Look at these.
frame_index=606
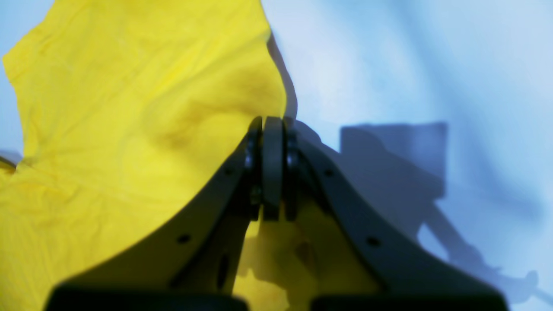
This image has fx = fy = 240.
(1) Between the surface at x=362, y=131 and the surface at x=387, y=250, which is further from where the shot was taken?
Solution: The surface at x=362, y=131
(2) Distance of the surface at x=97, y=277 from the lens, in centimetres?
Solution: 4.7 centimetres
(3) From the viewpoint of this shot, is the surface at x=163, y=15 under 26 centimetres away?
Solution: Yes
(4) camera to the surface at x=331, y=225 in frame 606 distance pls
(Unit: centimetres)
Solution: 6.8 centimetres
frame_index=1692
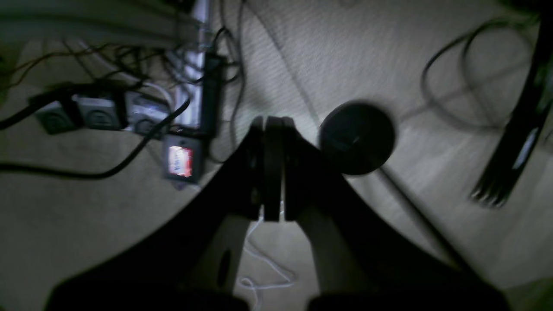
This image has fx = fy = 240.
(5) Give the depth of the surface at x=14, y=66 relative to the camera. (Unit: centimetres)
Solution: 60.0 centimetres
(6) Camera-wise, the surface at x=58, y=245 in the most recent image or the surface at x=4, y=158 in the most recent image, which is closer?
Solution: The surface at x=4, y=158 in the most recent image
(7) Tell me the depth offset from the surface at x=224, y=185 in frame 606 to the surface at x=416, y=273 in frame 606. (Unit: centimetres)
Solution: -2.9 centimetres
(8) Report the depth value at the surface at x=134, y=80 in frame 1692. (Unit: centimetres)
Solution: 60.3 centimetres
